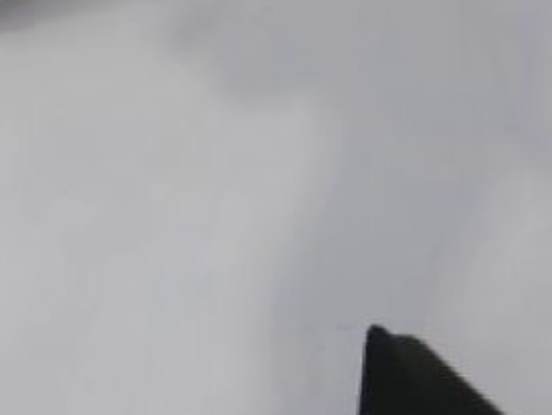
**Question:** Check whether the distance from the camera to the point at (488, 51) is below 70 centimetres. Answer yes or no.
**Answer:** Yes

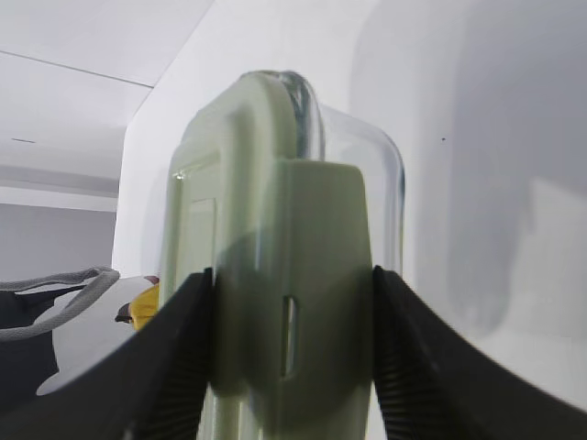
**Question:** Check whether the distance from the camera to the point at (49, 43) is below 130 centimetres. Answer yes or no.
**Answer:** Yes

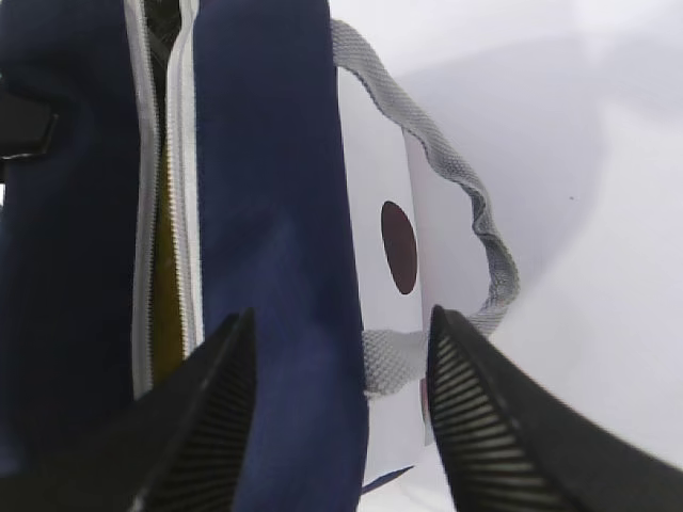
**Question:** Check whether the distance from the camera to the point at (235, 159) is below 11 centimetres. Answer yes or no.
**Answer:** No

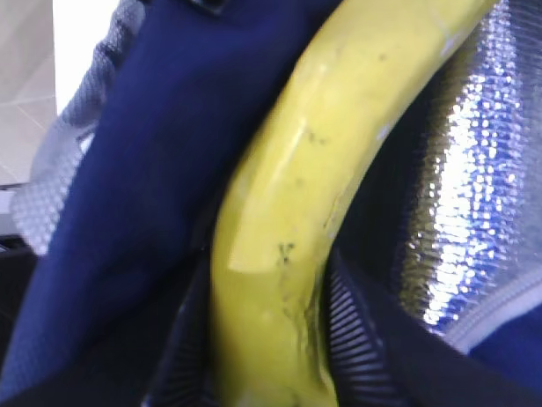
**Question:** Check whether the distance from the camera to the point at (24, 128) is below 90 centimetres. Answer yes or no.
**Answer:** No

